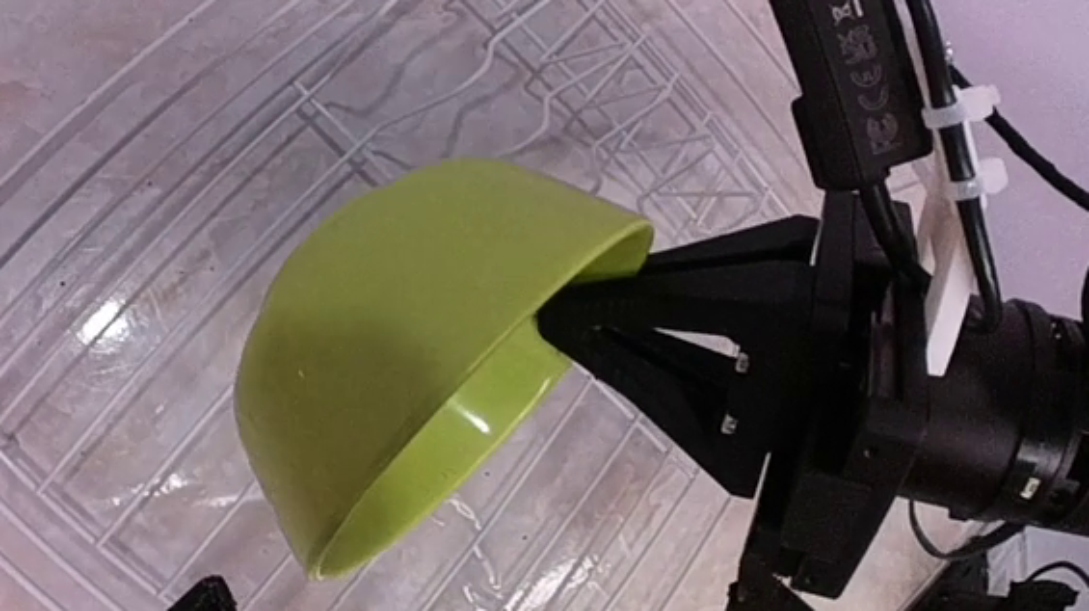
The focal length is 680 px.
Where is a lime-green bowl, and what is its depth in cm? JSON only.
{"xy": [398, 359], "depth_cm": 12.6}
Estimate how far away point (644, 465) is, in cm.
34.4
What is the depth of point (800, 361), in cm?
13.7
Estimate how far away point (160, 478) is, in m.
0.251
